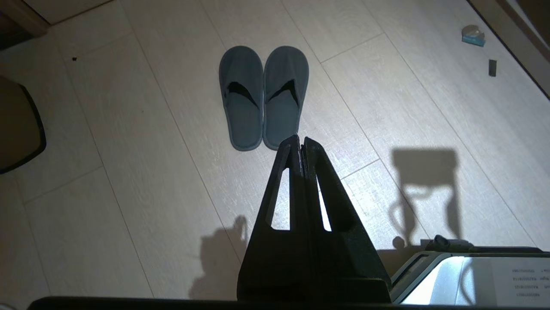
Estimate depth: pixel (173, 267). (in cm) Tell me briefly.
Estimated at 59.8 cm.
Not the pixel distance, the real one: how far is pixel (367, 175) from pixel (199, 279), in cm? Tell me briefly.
That's roughly 43.8 cm.
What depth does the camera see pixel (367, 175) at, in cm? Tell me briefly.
Somewhere near 64.7 cm.
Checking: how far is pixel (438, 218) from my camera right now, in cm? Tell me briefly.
Pixel (438, 218) sits about 62.4 cm away.
